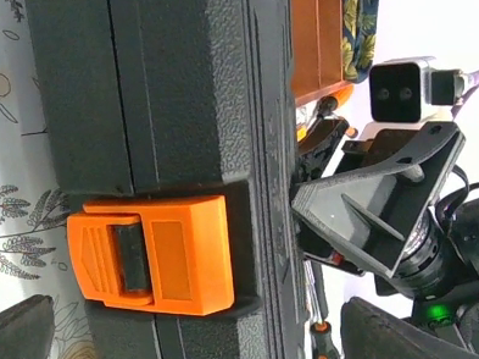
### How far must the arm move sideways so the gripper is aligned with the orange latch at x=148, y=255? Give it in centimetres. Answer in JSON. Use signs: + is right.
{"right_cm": -1.5}

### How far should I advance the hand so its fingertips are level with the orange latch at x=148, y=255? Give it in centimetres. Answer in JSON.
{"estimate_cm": 1.3}

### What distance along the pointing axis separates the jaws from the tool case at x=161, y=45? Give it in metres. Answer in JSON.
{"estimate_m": 0.046}

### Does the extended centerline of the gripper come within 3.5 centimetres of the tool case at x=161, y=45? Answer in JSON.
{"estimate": false}

